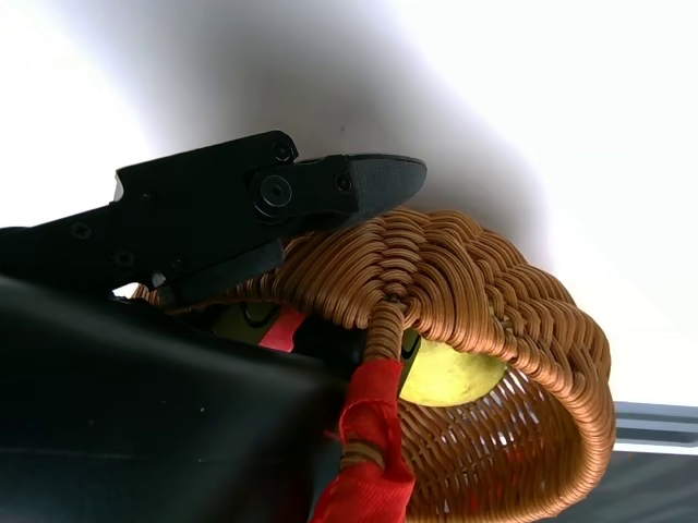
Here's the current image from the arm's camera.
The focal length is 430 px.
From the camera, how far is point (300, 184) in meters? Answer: 0.087 m, roughly.
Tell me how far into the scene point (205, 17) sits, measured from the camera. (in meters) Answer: It's about 0.160 m away.
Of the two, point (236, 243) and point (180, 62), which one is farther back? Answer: Point (180, 62) is deeper.
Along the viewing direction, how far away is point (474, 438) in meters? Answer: About 0.205 m from the camera.
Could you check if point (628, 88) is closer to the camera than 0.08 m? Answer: No.
